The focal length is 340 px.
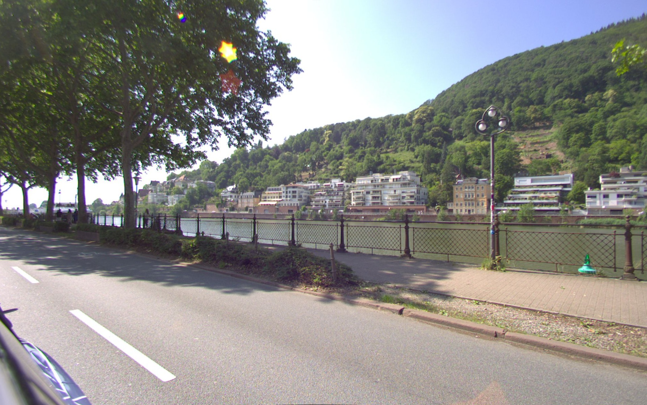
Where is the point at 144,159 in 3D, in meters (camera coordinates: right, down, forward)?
(-18.80, -4.43, 36.36)

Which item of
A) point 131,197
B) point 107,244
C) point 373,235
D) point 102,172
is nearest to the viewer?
point 373,235

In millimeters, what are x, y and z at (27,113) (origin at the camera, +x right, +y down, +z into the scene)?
(-24388, -7161, 28155)

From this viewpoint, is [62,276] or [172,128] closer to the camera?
[62,276]

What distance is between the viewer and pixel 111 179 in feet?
135

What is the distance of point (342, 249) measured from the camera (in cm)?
1173

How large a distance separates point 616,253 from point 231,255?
8845 mm

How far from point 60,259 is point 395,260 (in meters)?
10.6

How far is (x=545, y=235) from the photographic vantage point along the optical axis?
25.8 feet

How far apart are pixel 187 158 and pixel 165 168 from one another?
4447 mm

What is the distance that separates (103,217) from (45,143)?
831cm

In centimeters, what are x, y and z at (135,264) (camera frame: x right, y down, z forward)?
(-548, 183, 1006)

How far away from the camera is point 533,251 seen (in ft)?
26.4

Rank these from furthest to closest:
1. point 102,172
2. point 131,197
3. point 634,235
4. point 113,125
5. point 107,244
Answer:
point 102,172 → point 113,125 → point 131,197 → point 107,244 → point 634,235

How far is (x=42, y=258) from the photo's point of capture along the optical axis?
11048 millimetres

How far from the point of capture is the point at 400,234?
1041 centimetres

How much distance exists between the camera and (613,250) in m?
7.10

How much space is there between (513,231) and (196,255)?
8.87 metres

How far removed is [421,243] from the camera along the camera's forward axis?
9753mm

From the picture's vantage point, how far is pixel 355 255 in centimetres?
1092

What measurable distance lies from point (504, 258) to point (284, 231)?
8083mm

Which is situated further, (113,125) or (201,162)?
(201,162)

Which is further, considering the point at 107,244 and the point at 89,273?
the point at 107,244
